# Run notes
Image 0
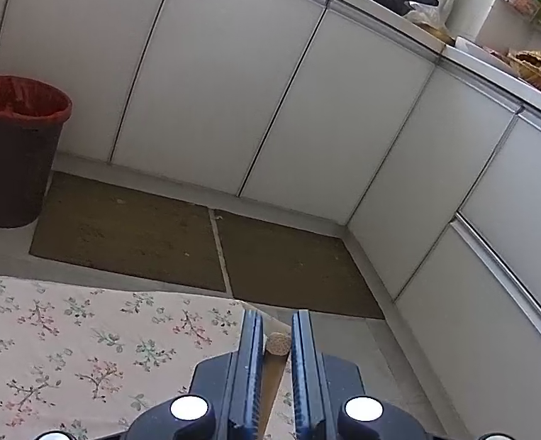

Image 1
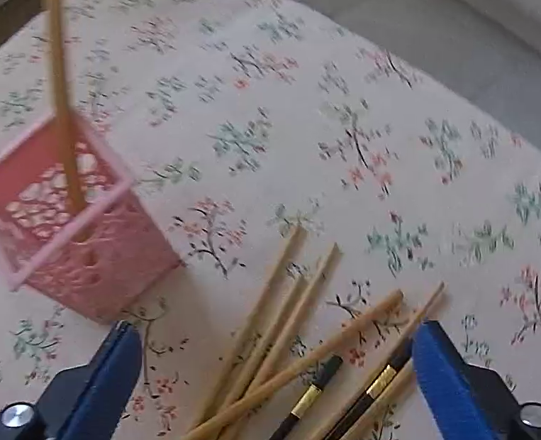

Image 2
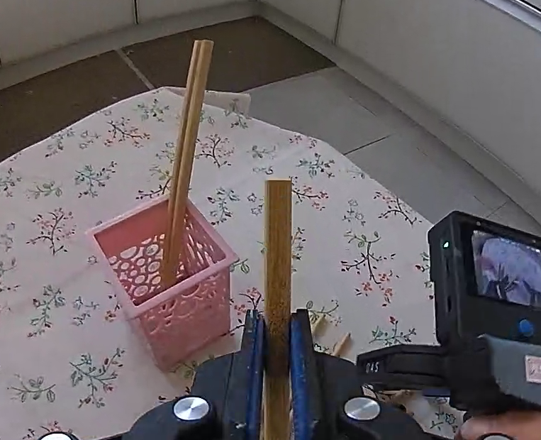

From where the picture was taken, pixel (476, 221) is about 23.6 cm away.
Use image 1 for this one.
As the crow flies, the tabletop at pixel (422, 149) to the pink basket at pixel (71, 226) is 24.8 cm.
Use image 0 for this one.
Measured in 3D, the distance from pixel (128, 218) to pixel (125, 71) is 39.8 cm.
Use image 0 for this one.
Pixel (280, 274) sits 126.0 cm from the camera.
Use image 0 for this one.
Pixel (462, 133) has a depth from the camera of 108.0 cm.
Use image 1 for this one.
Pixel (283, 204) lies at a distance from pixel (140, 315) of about 12.2 cm.
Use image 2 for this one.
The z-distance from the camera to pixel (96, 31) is 107.2 cm.
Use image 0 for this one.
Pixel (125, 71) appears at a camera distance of 104.6 cm.
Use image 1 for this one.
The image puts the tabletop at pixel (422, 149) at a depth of 31.4 cm.
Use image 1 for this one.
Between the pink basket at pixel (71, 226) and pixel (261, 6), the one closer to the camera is the pink basket at pixel (71, 226).
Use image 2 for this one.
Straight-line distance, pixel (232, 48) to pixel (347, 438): 126.1 cm.
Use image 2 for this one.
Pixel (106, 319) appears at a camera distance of 34.6 cm.
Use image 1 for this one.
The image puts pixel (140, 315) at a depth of 27.2 cm.
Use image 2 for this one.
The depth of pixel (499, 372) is 14.6 cm.
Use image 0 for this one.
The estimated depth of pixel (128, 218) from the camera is 115.9 cm.
